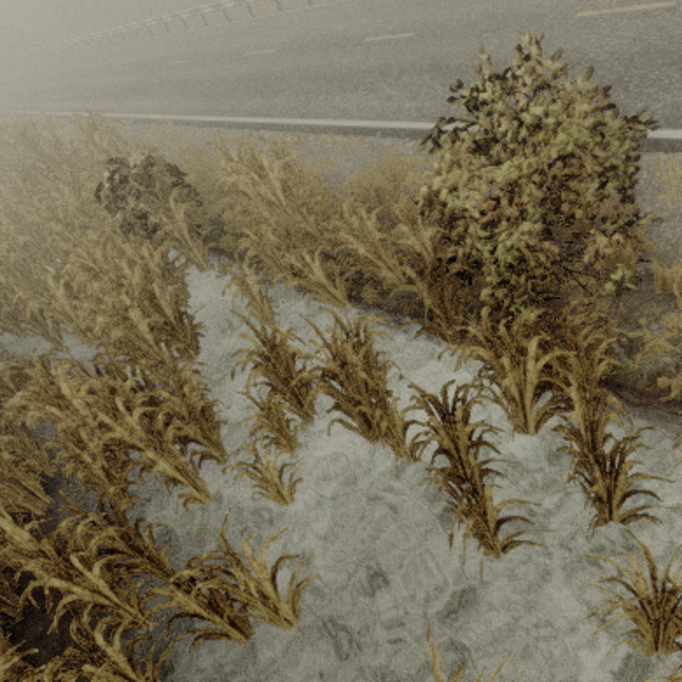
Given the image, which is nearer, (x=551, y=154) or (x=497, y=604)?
(x=497, y=604)

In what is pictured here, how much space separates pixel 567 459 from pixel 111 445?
17.4 feet

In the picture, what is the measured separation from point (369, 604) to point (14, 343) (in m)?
10.1

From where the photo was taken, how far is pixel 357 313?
8.22 metres

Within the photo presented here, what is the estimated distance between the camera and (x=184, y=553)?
249 inches

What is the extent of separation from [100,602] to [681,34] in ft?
37.2

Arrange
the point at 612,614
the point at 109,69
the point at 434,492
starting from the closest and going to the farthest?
the point at 612,614
the point at 434,492
the point at 109,69

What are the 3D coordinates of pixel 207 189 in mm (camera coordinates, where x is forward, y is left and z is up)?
(11865, 2859, 3180)

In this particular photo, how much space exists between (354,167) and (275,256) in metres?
3.13

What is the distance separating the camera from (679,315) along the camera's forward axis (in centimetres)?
584

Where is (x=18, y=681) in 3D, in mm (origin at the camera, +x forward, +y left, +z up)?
(4613, 2793, -2940)

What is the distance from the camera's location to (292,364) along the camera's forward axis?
251 inches

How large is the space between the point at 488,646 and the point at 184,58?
24.0m

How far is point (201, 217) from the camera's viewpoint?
37.2ft

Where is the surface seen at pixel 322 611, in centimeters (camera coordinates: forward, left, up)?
(530, 19, -262)

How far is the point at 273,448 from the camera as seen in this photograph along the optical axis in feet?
23.1

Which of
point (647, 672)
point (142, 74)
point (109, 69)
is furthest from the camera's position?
point (109, 69)

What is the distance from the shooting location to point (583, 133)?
5.15 meters

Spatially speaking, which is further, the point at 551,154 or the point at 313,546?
the point at 313,546

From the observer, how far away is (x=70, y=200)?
508 inches

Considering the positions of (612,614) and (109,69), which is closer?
(612,614)

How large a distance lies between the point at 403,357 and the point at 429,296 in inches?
55.2

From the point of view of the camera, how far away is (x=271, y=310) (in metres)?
8.64
